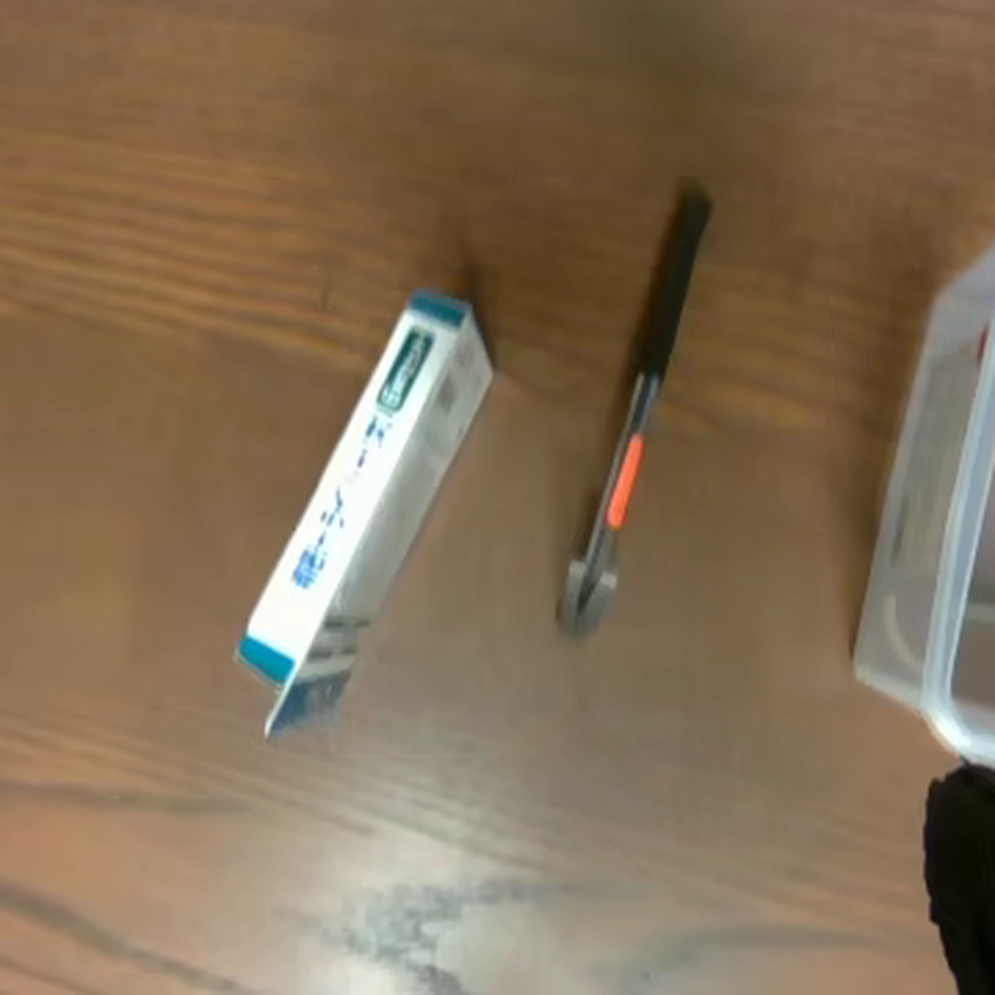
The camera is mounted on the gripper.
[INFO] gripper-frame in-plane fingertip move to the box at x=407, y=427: 0.9 inches left; 1.3 inches down.
